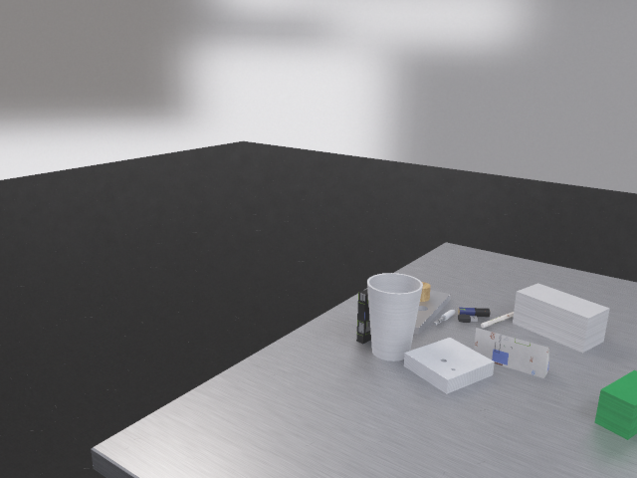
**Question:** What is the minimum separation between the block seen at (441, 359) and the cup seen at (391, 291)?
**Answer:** 1 cm

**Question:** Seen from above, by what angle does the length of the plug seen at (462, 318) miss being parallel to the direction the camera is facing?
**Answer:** 87°

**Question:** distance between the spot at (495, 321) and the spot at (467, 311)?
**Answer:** 5 cm

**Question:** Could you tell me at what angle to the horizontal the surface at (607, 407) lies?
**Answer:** 90°

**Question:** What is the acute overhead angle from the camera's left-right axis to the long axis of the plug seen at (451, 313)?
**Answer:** 50°

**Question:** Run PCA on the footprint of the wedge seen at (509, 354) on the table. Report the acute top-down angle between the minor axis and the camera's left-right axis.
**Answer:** 56°

